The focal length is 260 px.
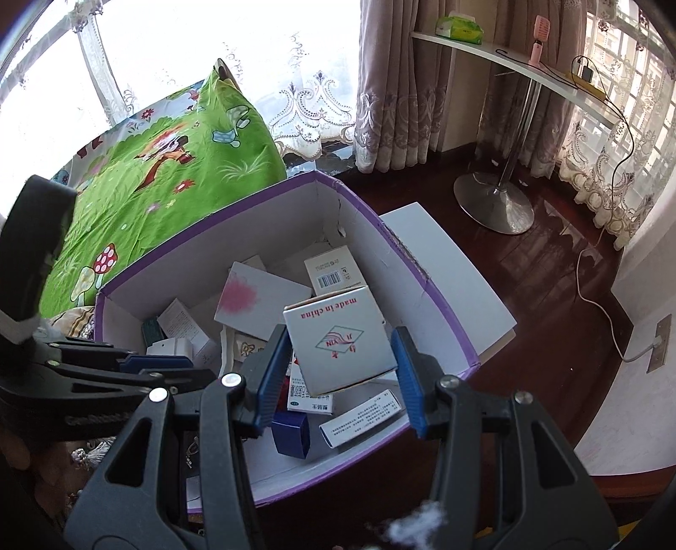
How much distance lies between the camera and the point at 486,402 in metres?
0.07

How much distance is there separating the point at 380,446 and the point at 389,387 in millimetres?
100

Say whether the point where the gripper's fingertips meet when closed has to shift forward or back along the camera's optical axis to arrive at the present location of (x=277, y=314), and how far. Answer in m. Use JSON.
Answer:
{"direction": "forward", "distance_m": 0.118}

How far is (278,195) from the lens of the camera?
0.854 ft

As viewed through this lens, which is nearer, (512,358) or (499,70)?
(512,358)

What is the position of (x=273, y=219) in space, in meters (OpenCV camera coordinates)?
(-0.077, -0.048, 0.281)

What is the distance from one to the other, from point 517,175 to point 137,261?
65.94 inches

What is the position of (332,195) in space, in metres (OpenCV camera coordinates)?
(-0.010, -0.071, 0.267)

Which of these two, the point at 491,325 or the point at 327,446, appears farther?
the point at 491,325

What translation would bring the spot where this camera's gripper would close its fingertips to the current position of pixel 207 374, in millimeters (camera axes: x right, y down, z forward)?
(-89, 36, 12)

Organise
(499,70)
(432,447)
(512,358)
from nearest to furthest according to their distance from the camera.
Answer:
(432,447) < (512,358) < (499,70)

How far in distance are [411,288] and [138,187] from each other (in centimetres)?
42.9

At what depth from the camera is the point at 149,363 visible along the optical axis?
13.0 cm

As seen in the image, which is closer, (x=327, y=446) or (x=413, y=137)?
(x=327, y=446)

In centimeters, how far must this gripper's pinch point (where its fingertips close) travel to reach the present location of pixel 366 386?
13.2

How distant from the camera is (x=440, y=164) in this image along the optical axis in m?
1.22

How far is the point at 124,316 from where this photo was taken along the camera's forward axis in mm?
230

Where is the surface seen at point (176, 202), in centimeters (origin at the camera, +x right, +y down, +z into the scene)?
(-20.8, -7.6, 27.2)

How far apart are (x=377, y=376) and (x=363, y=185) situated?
44.39 inches

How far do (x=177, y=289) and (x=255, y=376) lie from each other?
25.2cm

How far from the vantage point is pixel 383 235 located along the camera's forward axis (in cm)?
21.8

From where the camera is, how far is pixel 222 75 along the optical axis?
335mm

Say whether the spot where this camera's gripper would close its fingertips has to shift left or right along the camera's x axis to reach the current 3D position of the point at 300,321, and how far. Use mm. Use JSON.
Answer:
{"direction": "left", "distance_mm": 19}

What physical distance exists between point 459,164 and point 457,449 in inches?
58.40

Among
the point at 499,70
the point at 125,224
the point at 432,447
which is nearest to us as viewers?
the point at 125,224

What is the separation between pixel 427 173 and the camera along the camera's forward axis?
1.21 m

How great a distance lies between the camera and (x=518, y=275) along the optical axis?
0.88 metres
